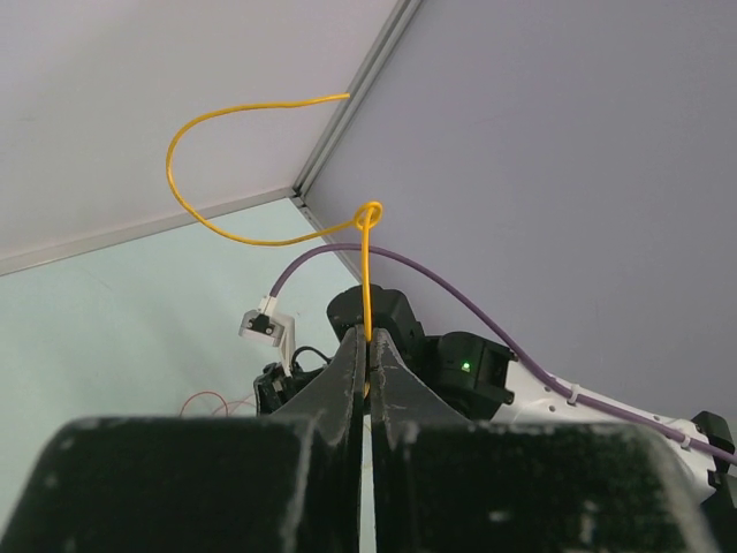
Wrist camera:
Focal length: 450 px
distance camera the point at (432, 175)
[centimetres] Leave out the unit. 85
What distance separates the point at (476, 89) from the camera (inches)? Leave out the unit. 29
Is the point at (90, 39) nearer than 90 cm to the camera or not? yes
